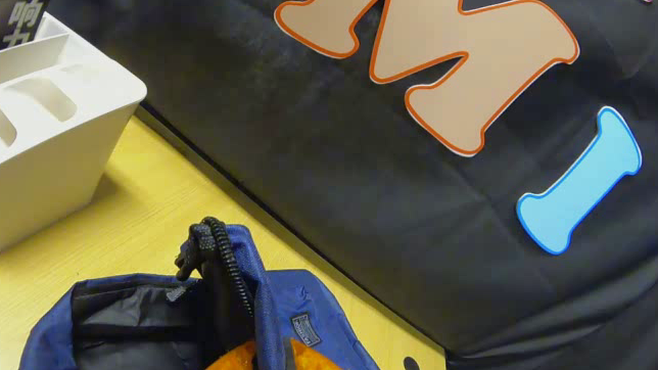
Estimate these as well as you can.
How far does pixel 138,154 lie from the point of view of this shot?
about 48.7cm
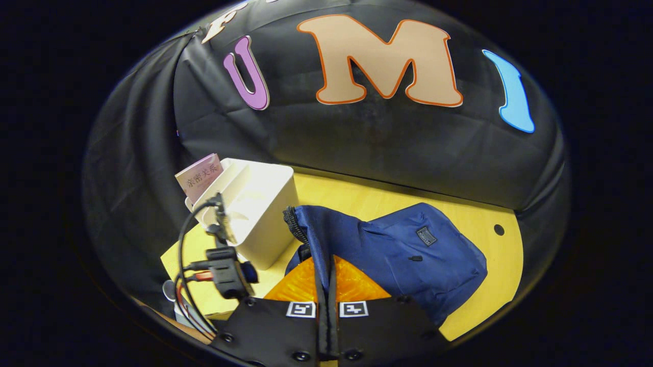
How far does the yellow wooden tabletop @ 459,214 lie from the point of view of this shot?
about 41.3cm
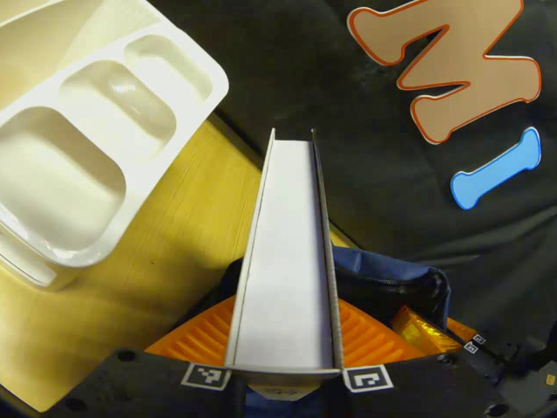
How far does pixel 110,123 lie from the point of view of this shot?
about 17.8cm
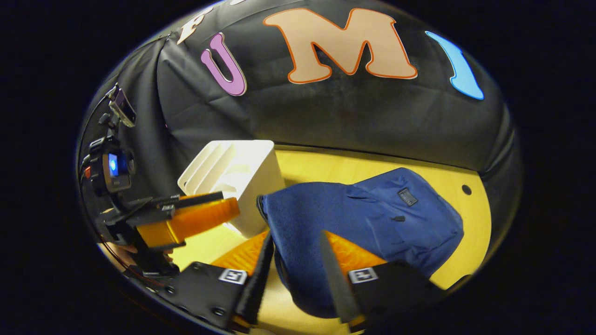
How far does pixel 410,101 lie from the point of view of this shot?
about 28.4cm
